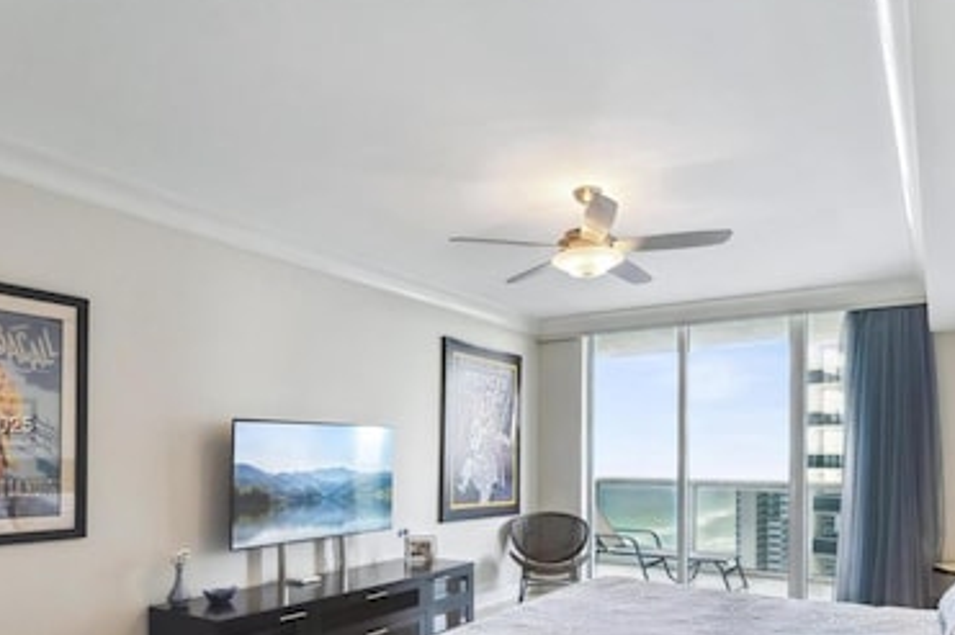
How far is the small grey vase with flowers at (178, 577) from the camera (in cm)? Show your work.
Edges: (178, 550), (177, 605)
Real size ≈ 28.0 cm
Size in pixels = √((178 - 177)² + (605 - 550)²) = 55 px
Focal length ≈ 720 px
Distance = focal length × real size / size in pixels = 720 × 28.0 / 55 = 366.5 cm
